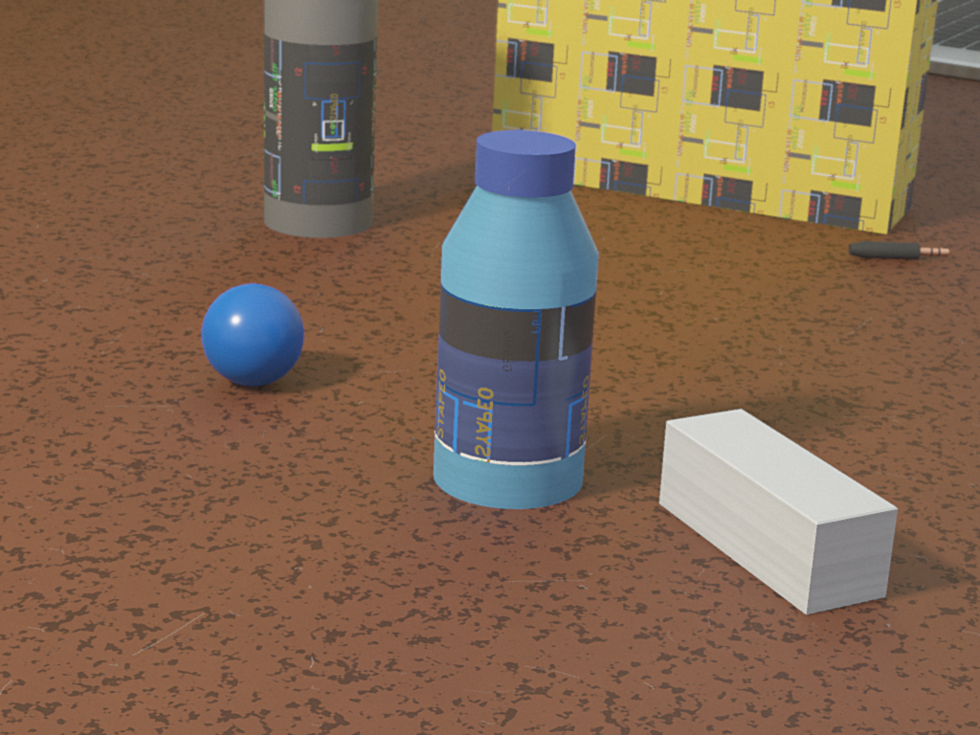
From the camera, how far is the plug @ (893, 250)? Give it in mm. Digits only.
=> 841
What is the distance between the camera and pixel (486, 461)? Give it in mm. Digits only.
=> 574
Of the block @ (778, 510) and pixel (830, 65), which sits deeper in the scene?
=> pixel (830, 65)
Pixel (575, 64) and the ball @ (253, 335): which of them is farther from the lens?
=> pixel (575, 64)
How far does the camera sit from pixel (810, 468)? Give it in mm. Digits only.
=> 547
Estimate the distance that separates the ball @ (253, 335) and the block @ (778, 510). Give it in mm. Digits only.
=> 207
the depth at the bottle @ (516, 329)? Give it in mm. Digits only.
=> 557
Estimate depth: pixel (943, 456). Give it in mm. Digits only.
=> 634
